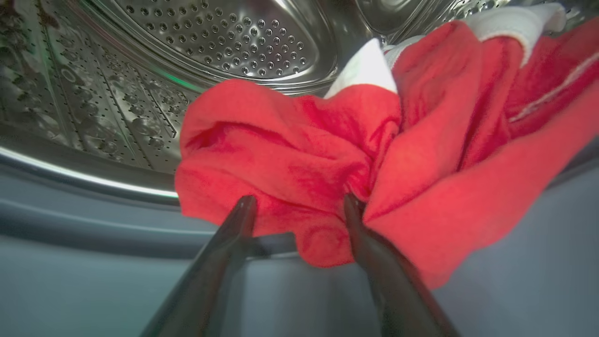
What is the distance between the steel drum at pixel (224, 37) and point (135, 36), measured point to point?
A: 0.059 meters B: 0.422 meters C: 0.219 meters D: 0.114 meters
D
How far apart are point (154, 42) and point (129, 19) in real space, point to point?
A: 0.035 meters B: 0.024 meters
A
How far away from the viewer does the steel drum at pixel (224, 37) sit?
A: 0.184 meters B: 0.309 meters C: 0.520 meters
B
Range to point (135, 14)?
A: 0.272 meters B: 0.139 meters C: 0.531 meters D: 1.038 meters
A
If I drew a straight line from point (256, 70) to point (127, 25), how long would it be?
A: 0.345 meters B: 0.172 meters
B
